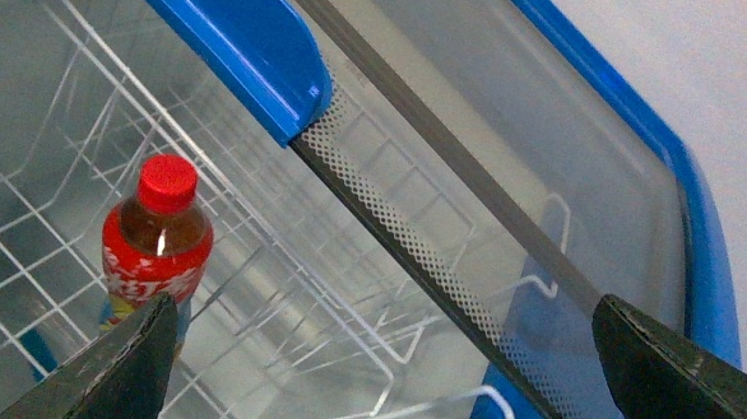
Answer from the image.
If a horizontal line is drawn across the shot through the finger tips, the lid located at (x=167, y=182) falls above it.
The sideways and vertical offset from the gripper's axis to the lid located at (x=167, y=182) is 98 millimeters left and 56 millimeters down.
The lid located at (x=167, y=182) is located 193 millimeters from the end effector's fingertips.
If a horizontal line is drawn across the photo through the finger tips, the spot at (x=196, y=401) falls below it.
